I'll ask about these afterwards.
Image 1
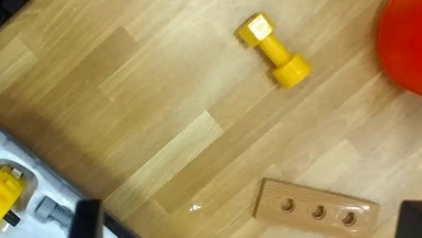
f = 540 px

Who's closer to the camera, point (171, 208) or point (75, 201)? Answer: point (75, 201)
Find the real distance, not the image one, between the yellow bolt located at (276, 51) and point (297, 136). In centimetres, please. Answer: around 8.5cm
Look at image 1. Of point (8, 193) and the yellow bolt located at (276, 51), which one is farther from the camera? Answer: the yellow bolt located at (276, 51)
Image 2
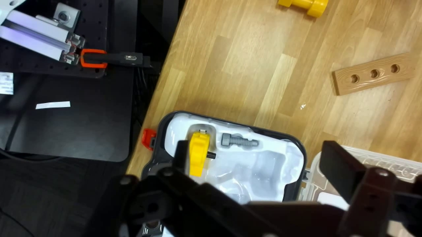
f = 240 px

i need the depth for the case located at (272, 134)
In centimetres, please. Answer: around 35.0cm
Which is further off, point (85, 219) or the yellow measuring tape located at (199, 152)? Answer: point (85, 219)
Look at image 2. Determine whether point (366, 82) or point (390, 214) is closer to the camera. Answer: point (390, 214)
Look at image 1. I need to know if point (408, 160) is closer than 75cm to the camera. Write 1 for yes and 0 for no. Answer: 1
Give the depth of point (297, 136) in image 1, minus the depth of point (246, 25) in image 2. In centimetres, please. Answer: 13.2cm
